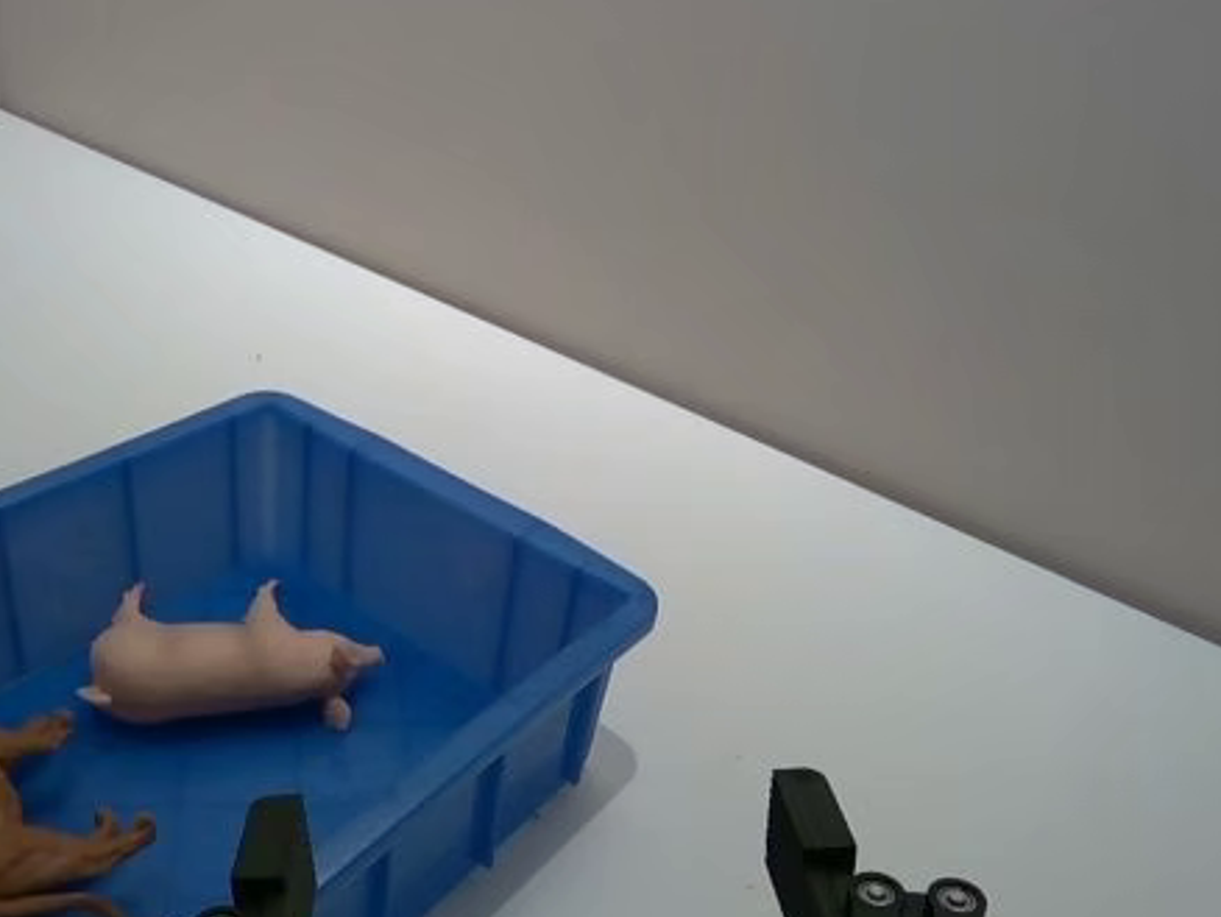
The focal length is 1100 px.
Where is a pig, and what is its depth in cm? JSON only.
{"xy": [221, 661], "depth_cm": 35.6}
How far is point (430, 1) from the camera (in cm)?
61.7
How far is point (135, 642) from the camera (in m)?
0.351
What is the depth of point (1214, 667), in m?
0.471
